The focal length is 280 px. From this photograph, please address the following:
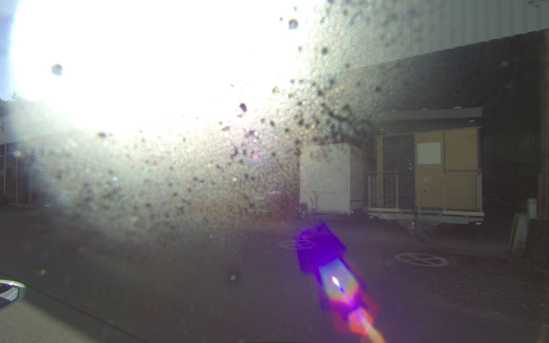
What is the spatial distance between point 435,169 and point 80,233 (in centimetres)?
979

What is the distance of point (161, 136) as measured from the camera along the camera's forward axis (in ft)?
73.5

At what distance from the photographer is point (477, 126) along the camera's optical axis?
7.01 meters

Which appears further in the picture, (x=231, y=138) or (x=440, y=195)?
(x=231, y=138)

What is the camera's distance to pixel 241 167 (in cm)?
2645

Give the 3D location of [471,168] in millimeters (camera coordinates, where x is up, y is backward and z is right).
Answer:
(194, -7020, 4929)

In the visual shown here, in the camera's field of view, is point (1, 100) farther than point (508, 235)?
Yes

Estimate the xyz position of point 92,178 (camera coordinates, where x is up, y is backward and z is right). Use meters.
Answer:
(-0.12, -17.03, -11.08)

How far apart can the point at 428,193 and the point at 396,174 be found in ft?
3.11

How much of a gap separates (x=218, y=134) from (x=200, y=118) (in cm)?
308

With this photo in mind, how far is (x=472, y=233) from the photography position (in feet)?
24.4

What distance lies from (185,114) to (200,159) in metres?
13.2

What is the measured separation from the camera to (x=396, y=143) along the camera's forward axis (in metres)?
7.99

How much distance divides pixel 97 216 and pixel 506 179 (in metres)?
21.2

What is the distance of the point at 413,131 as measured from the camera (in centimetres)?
775

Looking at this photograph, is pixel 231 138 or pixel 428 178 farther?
pixel 231 138

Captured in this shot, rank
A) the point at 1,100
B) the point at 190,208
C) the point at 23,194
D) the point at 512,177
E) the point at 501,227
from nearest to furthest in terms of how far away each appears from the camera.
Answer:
1. the point at 501,227
2. the point at 190,208
3. the point at 512,177
4. the point at 23,194
5. the point at 1,100

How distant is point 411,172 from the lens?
7.80 metres

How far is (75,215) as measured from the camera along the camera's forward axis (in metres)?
11.9

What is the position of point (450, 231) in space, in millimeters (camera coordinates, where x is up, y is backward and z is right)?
(-1458, -7728, 4826)

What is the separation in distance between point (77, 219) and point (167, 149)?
17788mm

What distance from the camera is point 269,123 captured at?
17.2 metres

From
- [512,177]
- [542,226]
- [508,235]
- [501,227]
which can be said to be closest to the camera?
[542,226]
